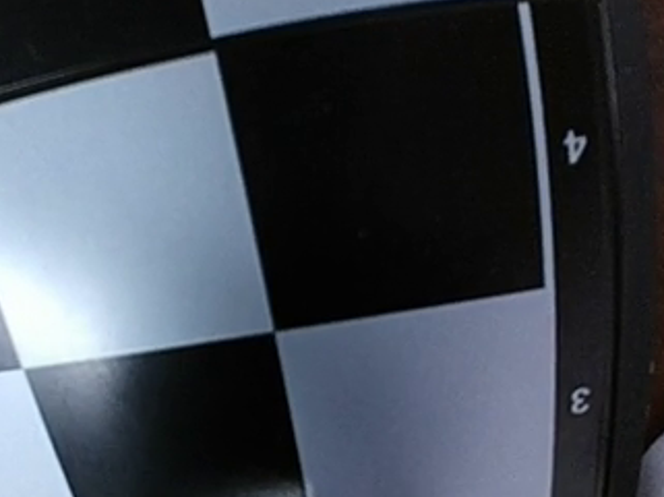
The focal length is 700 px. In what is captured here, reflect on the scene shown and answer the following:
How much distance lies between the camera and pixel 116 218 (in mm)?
74

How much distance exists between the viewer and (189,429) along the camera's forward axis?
0.083m

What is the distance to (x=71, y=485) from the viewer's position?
0.279ft

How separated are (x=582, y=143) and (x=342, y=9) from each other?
0.029 meters

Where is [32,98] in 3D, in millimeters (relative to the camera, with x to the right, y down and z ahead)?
(-31, -17, 69)

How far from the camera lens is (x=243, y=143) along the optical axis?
0.236 ft

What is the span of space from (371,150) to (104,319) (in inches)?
1.40

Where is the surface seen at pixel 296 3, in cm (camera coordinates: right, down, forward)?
(-0.3, -2.5, 6.8)

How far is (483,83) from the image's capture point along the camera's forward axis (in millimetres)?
71

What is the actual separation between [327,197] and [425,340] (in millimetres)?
20

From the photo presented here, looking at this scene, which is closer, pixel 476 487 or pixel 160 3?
pixel 160 3

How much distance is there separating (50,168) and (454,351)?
0.050 metres

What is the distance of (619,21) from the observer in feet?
0.228

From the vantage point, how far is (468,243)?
77 mm

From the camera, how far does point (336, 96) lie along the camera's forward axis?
0.071 metres

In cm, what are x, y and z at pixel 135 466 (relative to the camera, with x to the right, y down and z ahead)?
(-2.5, 2.8, 8.4)

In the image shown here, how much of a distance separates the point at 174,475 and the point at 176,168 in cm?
4.0

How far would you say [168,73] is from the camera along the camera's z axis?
0.227 ft

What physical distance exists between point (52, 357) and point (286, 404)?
0.029m
